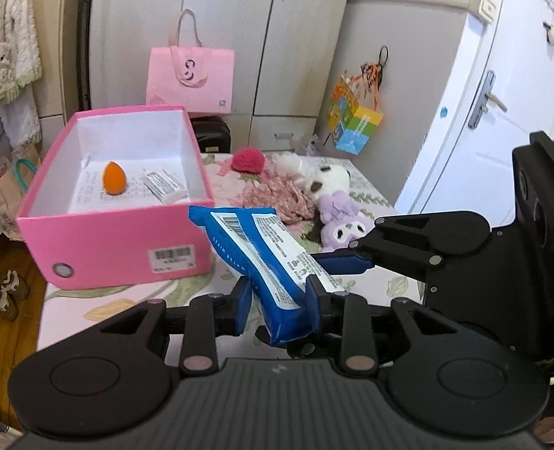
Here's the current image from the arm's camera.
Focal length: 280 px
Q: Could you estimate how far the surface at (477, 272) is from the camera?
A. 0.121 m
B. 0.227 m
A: A.
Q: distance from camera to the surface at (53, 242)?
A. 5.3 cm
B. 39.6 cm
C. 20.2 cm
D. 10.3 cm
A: C.
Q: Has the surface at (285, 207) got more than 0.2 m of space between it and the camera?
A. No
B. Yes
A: B.
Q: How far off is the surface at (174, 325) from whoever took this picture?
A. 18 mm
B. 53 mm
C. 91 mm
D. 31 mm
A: C.
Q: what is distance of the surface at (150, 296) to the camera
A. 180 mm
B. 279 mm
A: B.
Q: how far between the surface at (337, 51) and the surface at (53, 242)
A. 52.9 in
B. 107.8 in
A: A.
